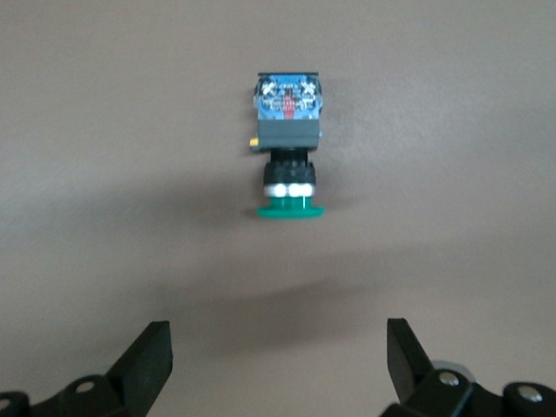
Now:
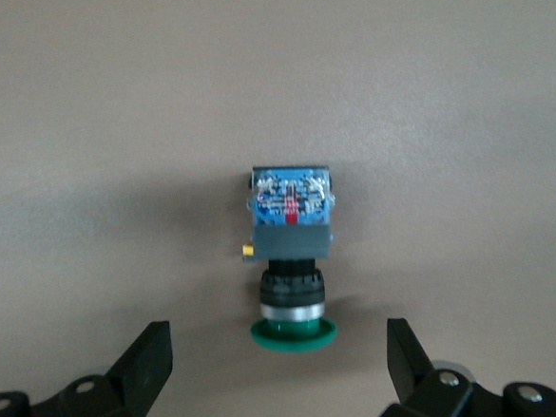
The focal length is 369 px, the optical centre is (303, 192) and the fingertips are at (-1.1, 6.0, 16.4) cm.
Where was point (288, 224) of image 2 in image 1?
[286, 118]
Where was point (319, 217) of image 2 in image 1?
[311, 113]
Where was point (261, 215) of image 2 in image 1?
[265, 111]
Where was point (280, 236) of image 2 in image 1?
[280, 127]
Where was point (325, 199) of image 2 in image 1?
[315, 100]
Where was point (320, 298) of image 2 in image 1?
[312, 180]
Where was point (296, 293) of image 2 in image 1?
[292, 174]
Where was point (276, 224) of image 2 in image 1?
[276, 118]
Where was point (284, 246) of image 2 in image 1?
[283, 135]
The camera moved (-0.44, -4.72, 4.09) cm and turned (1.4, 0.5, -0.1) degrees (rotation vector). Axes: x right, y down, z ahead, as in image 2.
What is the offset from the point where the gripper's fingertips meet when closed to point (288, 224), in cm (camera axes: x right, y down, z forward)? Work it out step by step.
Same point in image 1: (286, 118)
Lens distortion: small
Without the rotation = (286, 118) rotated by (-1.4, -0.5, 0.1) degrees = (283, 127)
Parallax in y = 127 - 224 = -97 px
Pixels from centre = 127 - 192 = -65 px
Depth = (focal length × move down - pixels from centre × move ahead) / parallax = (369 × (-4.72) - (-65) × 4.09) / (-97) = (-1741.68 - (-265.85)) / (-97) = -1475.83 / (-97) = 15.2 cm
Right of the camera = (x - centre x) × depth / focal length = (288 - 303) × 15.2 / 369 = -0.6 cm
Down from the camera = (y - centre y) × depth / focal length = (224 - 192) × 15.2 / 369 = 1.3 cm
From the fingertips = (right, down, depth) - fingertips = (-0.6, 1.3, 15.2) - (-1.1, 6.0, 16.4) = (0.5, -4.7, -1.2) cm
Is that point where the fingertips would close? no
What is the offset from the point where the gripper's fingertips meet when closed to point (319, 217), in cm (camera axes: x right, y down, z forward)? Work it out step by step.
Same point in image 1: (311, 113)
Lens distortion: small
Without the rotation = (311, 113) rotated by (-1.4, -0.5, 0.1) degrees = (308, 122)
Parallax in y = 122 - 217 = -95 px
Pixels from centre = 122 - 192 = -70 px
Depth = (focal length × move down - pixels from centre × move ahead) / parallax = (369 × (-4.72) - (-70) × 4.09) / (-95) = (-1741.68 - (-286.3)) / (-95) = -1455.38 / (-95) = 15.3 cm
Right of the camera = (x - centre x) × depth / focal length = (319 - 303) × 15.3 / 369 = 0.7 cm
Down from the camera = (y - centre y) × depth / focal length = (217 - 192) × 15.3 / 369 = 1.0 cm
From the fingertips = (right, down, depth) - fingertips = (0.7, 1.0, 15.3) - (-1.1, 6.0, 16.4) = (1.8, -5.0, -1.1) cm
Is that point where the fingertips would close? no
